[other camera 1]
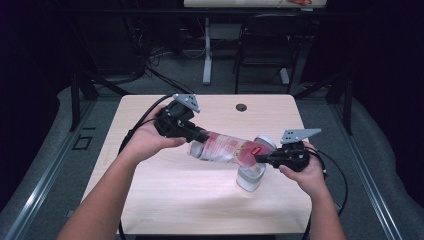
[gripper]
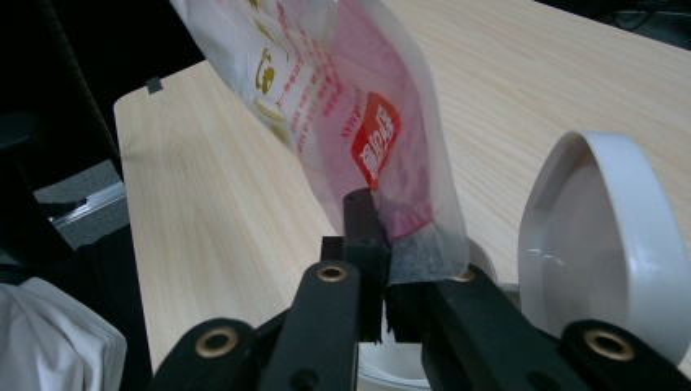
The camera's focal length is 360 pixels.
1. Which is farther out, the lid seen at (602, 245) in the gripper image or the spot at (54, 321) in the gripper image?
the spot at (54, 321) in the gripper image
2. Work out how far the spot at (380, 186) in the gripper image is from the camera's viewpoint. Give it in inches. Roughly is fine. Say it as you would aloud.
four inches
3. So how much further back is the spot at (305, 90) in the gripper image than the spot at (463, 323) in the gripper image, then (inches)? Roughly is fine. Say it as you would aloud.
three inches
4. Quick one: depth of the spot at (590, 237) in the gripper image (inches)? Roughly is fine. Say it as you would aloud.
four inches
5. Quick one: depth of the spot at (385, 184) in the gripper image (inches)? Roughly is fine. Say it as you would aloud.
four inches
